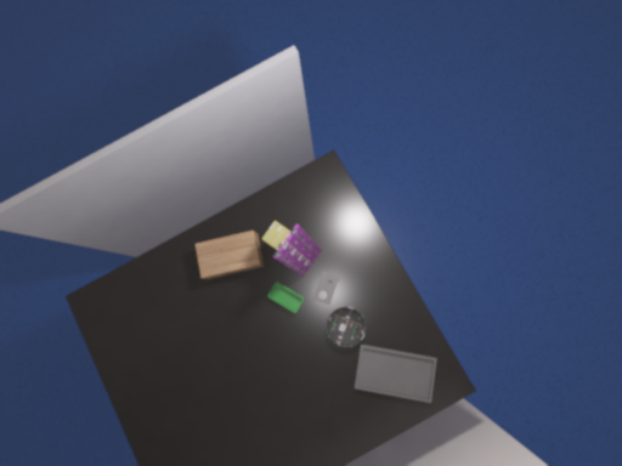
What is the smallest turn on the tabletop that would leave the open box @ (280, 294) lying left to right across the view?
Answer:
30°
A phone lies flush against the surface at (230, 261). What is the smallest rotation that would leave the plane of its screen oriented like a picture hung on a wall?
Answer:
90°
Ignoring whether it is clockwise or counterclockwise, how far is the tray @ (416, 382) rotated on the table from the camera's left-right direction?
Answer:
10°
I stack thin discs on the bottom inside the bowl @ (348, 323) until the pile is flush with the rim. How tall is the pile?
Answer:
26 millimetres
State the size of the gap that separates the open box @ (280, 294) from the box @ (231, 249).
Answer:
55 millimetres
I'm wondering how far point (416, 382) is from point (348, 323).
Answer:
219 millimetres
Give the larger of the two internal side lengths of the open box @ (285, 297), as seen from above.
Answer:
78 millimetres
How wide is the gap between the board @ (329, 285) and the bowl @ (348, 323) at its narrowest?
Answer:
25 millimetres
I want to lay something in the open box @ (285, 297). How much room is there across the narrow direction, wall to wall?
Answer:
38 millimetres
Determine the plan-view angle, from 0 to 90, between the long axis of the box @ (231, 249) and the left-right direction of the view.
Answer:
13°
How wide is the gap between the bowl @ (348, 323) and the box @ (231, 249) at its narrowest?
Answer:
212 millimetres
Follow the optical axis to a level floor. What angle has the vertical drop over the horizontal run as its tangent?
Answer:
81°
